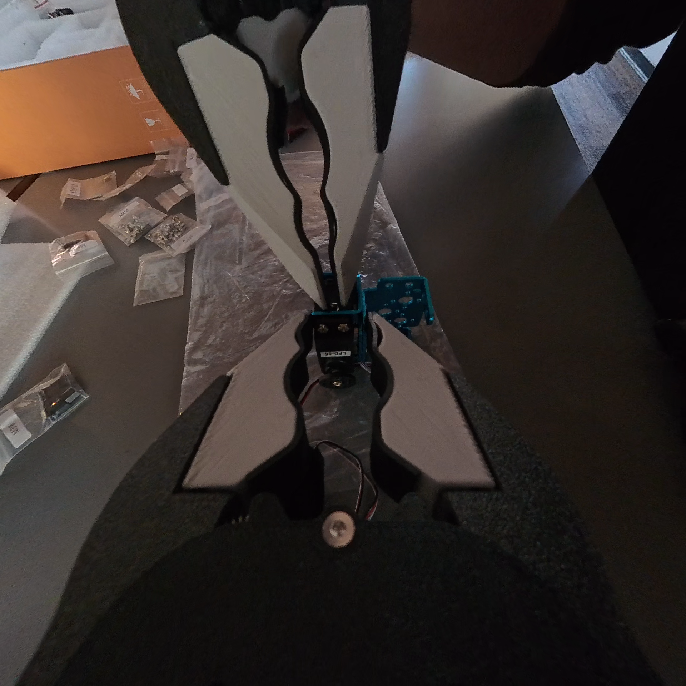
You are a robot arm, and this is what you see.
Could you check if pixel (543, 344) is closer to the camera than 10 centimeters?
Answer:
nope
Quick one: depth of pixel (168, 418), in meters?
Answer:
approx. 0.182 meters
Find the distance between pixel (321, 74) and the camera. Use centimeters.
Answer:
approx. 9.8 centimeters
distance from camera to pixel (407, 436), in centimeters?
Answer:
approx. 7.3 centimeters
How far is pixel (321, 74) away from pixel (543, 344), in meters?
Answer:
approx. 0.184 meters
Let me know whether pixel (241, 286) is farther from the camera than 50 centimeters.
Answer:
nope
